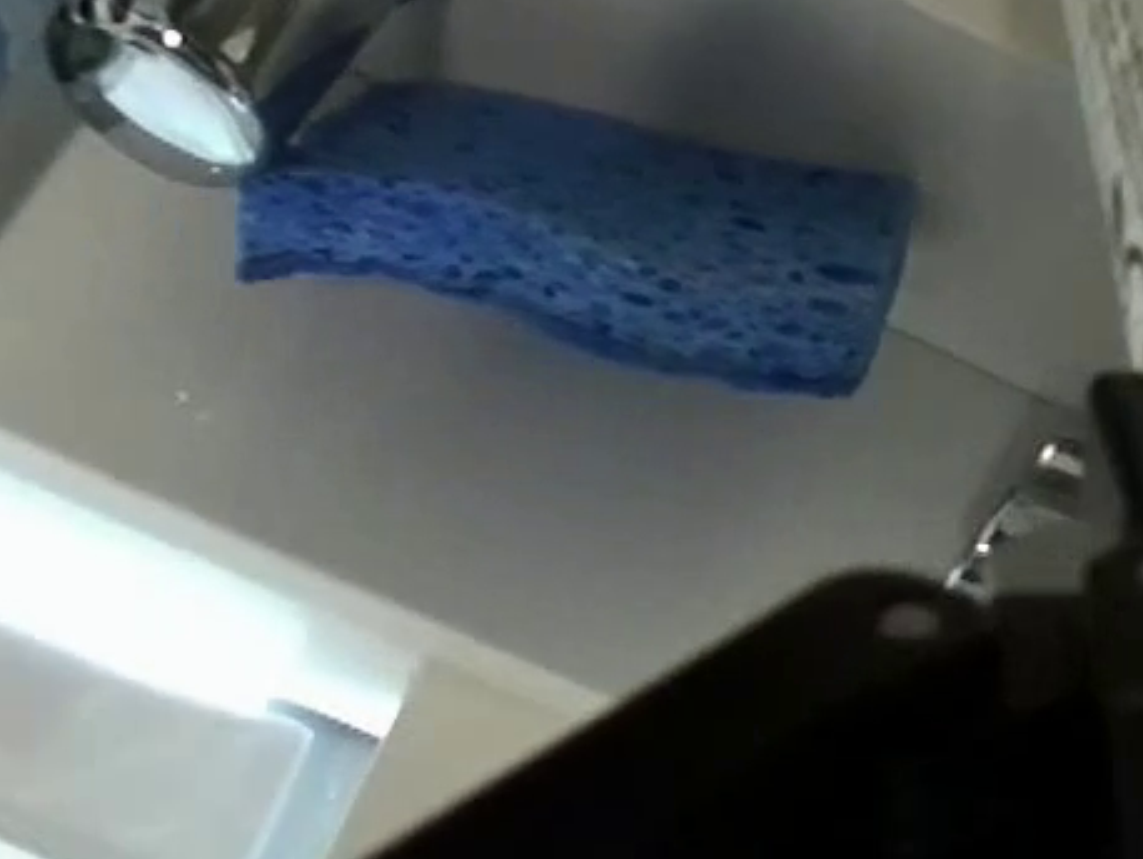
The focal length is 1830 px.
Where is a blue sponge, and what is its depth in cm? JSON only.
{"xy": [695, 258], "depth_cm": 30.5}
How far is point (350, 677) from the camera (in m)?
0.381
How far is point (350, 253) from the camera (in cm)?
31.9
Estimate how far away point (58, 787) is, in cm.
38.9
